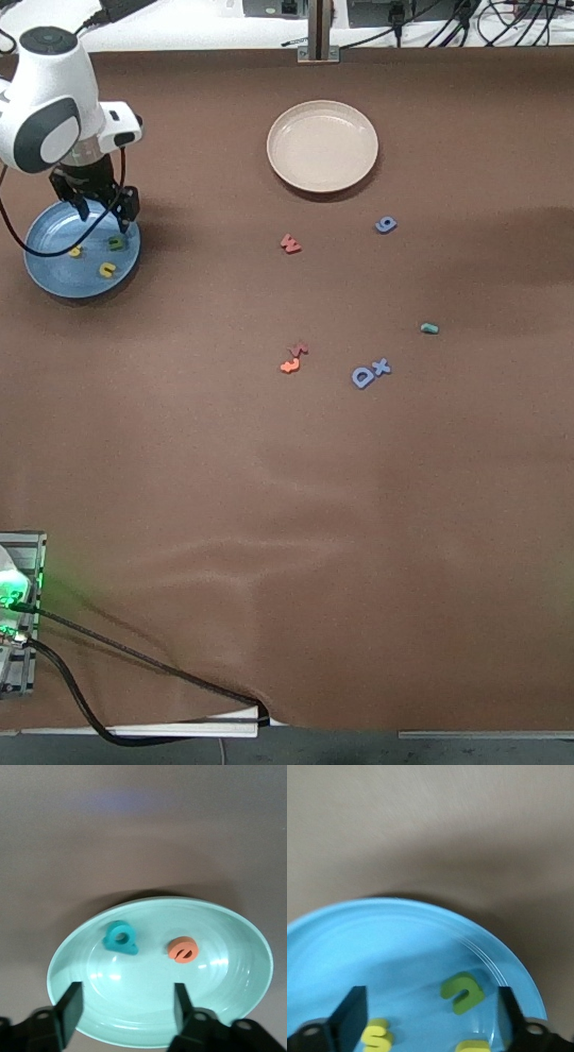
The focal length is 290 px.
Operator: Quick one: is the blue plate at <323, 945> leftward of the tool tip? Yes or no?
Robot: yes
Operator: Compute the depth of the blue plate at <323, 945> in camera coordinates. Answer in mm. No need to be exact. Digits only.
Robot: 178
